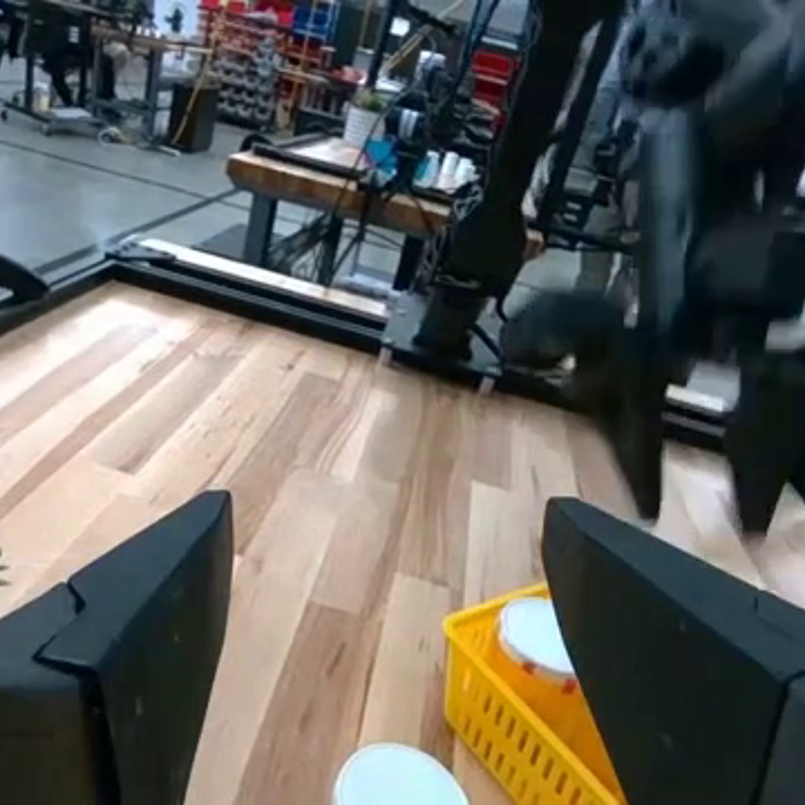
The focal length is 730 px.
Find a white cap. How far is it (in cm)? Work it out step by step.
Location: (396, 770)
Opposite edges: (338, 773), (450, 773)
Apparent size = 450 - 338 = 112 px
Actual size ≈ 3.9 cm
Depth = focal length · actual size / apparent size = 730 · 3.9 / 112 = 25.4 cm
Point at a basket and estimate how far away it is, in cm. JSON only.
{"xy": [540, 770], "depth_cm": 29.4}
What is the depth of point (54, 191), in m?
4.193
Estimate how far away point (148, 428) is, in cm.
52.9
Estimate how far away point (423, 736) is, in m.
0.336
